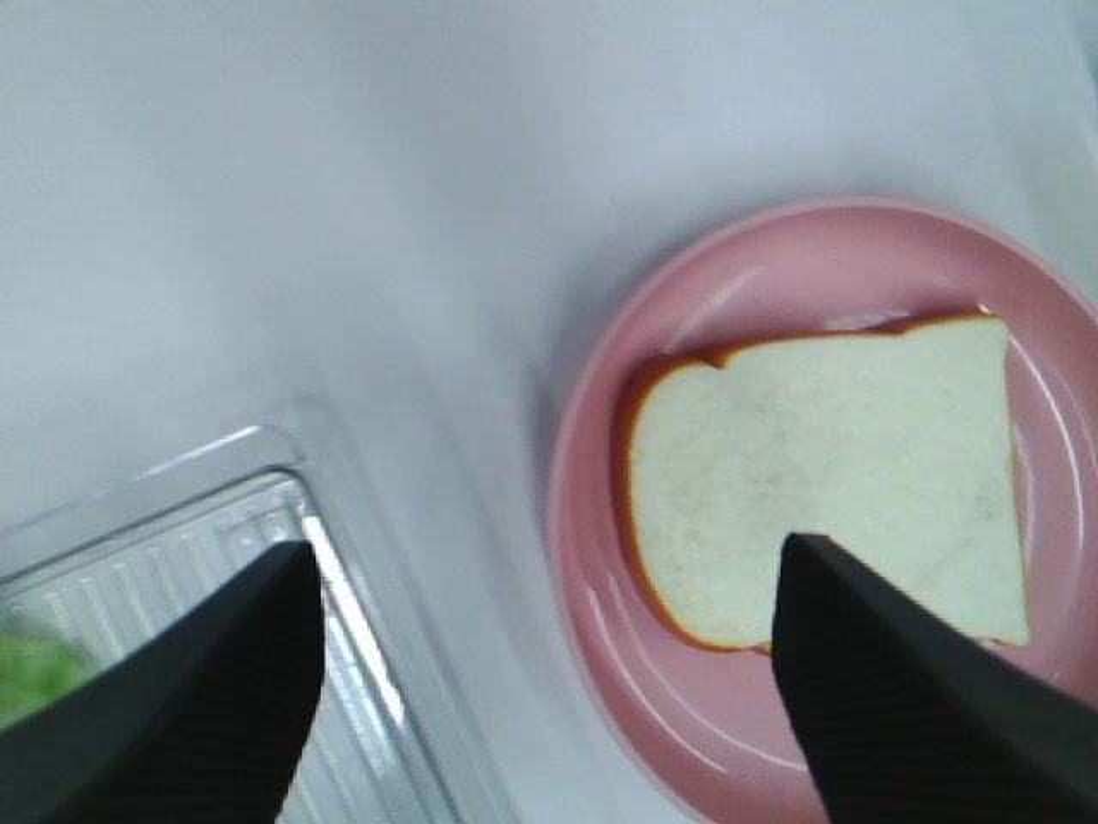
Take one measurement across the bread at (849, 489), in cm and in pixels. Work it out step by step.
Physical size ≈ 13.0 cm
Edge pixels: (618, 505), (1012, 478)
Apparent size = sqrt((1012 - 618)^2 + (505 - 478)^2) = 395 px
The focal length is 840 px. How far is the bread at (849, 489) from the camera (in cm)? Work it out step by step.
Distance = focal length * physical size / apparent size = 840 * 13.0 / 395 = 27.6 cm
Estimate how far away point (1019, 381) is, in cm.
29.1
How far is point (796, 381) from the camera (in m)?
0.268
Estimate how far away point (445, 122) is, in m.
0.278
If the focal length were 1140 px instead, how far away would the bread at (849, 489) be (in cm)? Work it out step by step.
Distance = focal length * physical size / apparent size = 1140 * 13.0 / 395 = 37.5 cm
